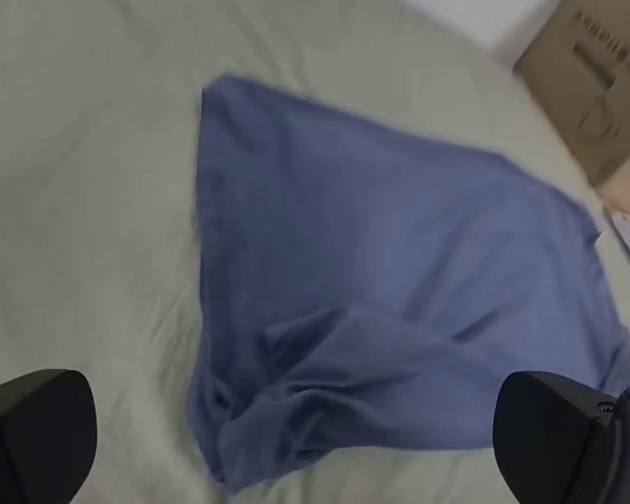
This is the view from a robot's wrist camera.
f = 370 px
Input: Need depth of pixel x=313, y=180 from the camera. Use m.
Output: 0.322
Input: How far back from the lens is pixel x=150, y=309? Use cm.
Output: 21.4
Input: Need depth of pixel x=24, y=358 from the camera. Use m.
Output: 0.163
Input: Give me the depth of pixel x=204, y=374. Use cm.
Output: 20.8
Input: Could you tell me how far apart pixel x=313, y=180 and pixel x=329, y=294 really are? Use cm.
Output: 10.8
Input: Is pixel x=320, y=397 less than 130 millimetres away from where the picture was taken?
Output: no
